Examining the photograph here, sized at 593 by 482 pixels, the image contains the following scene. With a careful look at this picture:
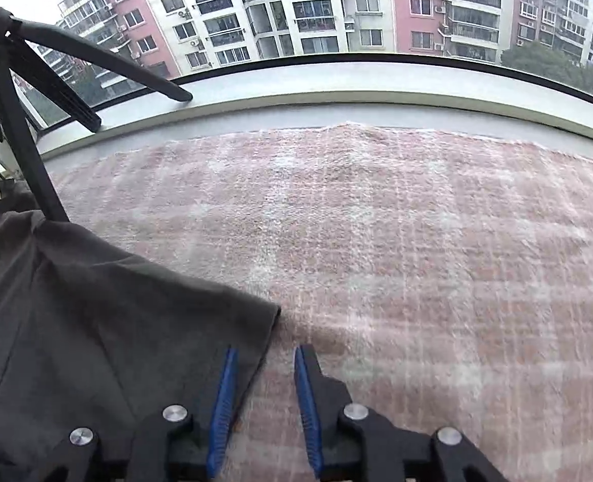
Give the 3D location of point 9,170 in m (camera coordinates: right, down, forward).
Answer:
(-0.371, -0.108, 0.277)

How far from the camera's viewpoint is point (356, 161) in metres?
0.184

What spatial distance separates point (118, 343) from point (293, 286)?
9.5 cm

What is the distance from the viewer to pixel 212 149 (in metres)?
0.220

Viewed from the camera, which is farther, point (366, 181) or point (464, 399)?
point (366, 181)

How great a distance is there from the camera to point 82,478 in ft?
0.135

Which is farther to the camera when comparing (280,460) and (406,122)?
(406,122)

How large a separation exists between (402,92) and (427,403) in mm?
204

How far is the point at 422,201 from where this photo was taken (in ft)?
0.528

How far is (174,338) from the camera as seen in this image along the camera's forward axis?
13.5cm

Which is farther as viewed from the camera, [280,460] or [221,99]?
[221,99]

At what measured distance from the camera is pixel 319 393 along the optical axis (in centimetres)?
8.6

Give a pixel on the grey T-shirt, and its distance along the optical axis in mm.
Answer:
(59,319), 148 mm

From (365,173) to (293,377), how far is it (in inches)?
4.67

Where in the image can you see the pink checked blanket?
[416,263]

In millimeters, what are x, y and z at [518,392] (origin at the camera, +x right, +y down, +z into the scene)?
(97, 60, 97)

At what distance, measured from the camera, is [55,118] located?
0.297 metres

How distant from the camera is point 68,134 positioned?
0.284 meters

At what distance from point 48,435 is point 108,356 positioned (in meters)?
0.064
